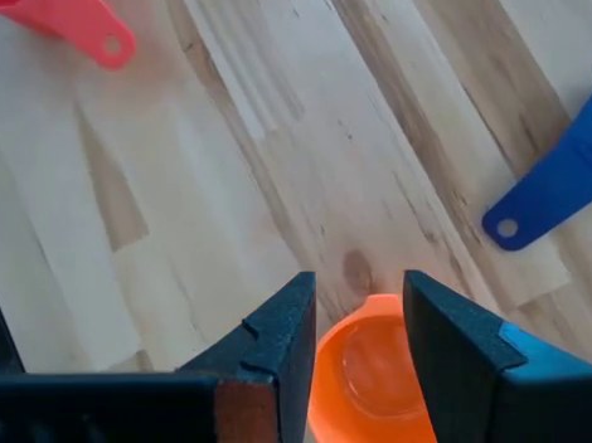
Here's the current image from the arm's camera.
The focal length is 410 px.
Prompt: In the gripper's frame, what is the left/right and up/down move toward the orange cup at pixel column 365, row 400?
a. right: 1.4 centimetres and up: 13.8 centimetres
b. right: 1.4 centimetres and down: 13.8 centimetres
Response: b. right: 1.4 centimetres and down: 13.8 centimetres

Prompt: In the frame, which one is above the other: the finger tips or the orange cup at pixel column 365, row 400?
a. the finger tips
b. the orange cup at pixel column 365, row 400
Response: a. the finger tips

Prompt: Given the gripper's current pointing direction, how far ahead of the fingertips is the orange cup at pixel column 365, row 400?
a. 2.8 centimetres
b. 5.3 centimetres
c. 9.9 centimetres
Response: c. 9.9 centimetres

